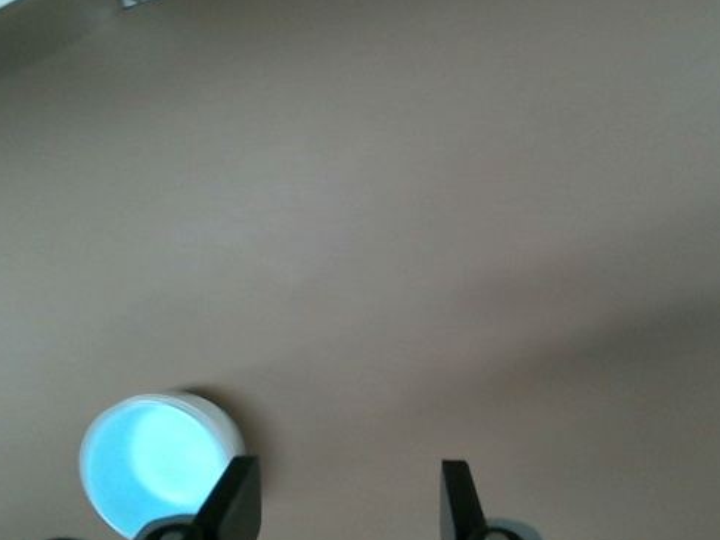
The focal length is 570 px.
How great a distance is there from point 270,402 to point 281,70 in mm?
276

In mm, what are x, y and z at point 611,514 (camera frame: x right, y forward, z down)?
(206, 451, 200)

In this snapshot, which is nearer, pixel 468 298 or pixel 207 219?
pixel 468 298

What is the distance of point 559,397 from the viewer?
17.74 inches

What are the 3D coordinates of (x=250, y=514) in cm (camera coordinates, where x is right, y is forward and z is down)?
(-2.9, 15.2, 6.5)

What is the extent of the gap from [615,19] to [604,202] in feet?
0.45

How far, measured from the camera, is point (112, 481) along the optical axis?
18.87 inches

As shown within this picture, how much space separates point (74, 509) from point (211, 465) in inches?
6.36

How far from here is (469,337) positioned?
18.10 inches

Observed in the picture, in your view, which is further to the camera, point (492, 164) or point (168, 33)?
point (168, 33)

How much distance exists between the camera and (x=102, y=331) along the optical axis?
51.3 cm

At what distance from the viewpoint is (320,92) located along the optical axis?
464mm

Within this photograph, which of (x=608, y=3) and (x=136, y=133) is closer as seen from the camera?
(x=608, y=3)

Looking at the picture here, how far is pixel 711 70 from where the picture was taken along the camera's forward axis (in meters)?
0.41

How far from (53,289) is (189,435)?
18.1 centimetres

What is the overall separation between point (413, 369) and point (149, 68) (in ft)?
1.09

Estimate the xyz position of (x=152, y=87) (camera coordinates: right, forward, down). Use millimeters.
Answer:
(-173, 488, -152)

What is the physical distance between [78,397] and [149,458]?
0.09 m

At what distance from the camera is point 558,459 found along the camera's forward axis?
45.5 centimetres

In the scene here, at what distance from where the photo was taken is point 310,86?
1.526ft

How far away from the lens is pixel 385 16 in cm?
45.1
